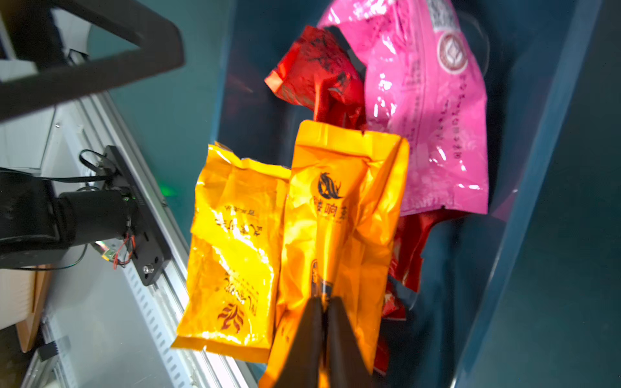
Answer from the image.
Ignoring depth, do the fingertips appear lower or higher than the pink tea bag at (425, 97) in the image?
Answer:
Lower.
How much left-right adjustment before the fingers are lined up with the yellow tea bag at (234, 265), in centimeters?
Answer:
4.0 cm left.
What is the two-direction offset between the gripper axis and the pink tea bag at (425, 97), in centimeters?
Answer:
5.2 cm right; 7.9 cm up.
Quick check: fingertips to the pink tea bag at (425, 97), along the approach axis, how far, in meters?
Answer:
Approximately 0.046 m.
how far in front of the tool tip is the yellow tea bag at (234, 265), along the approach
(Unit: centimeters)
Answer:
Approximately 2.1 cm.
